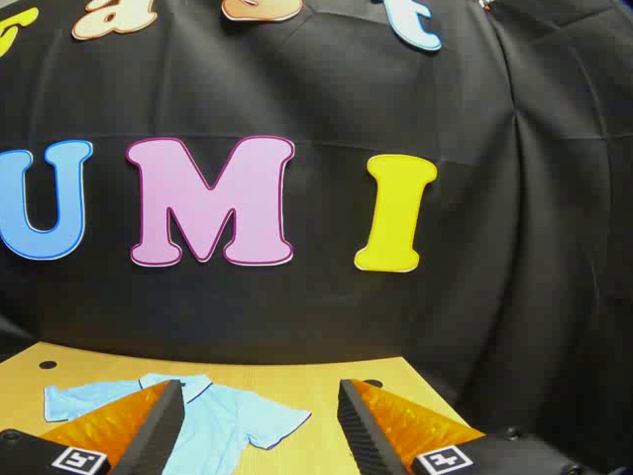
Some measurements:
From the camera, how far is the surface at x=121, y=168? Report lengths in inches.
22.8 in, roughly.
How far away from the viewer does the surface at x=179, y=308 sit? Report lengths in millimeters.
About 675 mm from the camera.
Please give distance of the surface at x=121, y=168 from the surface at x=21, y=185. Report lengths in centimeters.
27.7 cm
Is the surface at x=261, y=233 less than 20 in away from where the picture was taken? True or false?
false
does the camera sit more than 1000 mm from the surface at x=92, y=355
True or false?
false
